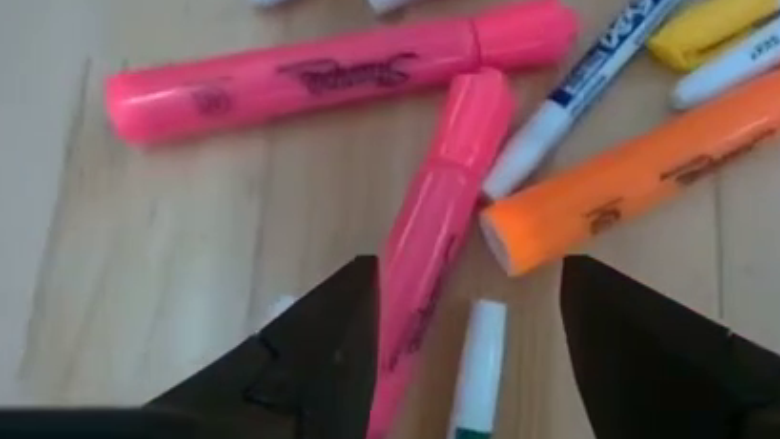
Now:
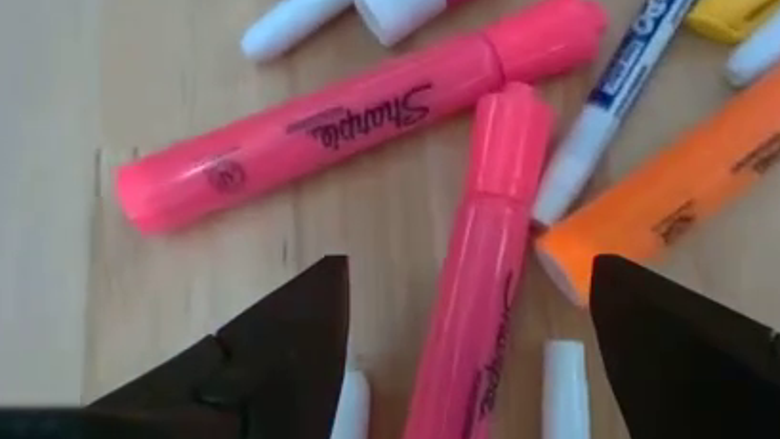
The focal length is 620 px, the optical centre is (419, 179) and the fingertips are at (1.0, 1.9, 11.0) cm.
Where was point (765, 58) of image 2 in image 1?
[707, 89]
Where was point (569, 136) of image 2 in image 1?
[527, 124]
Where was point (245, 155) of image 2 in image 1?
[233, 86]
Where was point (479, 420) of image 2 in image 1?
[405, 356]
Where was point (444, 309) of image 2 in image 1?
[390, 257]
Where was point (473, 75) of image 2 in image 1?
[454, 54]
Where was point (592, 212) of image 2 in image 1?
[535, 194]
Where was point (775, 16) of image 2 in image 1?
[722, 54]
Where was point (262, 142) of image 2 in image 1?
[252, 77]
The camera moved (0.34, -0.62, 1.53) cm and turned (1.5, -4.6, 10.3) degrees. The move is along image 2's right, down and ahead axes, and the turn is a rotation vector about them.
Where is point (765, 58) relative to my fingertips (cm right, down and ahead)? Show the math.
Match in image 1: (707, 89)
Lens distortion: small, but the parallax is too slight for a reliable depth
Depth by eye ≈ 14.6 cm
Right of the camera = (x - centre x) · depth / focal length = (765 - 419) · 14.6 / 620 = 8.1 cm
Down from the camera = (y - centre y) · depth / focal length = (58 - 179) · 14.6 / 620 = -2.8 cm
Offset = (right, down, depth) - fingertips = (8.1, -2.8, 14.6) - (1.0, 1.9, 11.0) = (7.1, -4.7, 3.6) cm
Between the fingers? no
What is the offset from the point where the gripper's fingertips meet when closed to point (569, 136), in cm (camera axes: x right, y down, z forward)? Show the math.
Match in image 1: (527, 124)
Lens distortion: small
Without the rotation = (527, 124) rotated by (-1.5, 4.6, -10.3) degrees = (568, 116)
Shift in y = 116 - 136 = -20 px
Pixels from centre = 116 - 179 = -63 px
Depth = (focal length · move down - pixels from centre · move ahead) / shift = (620 · (-0.62) - (-63) · 1.53) / (-20) = (-384.4 - (-96.39)) / (-20) = -288.01 / (-20) = 14.4 cm
Right of the camera = (x - centre x) · depth / focal length = (569 - 419) · 14.4 / 620 = 3.5 cm
Down from the camera = (y - centre y) · depth / focal length = (136 - 179) · 14.4 / 620 = -1.0 cm
Offset = (right, down, depth) - fingertips = (3.5, -1.0, 14.4) - (1.0, 1.9, 11.0) = (2.5, -2.9, 3.4) cm
Between the fingers? no
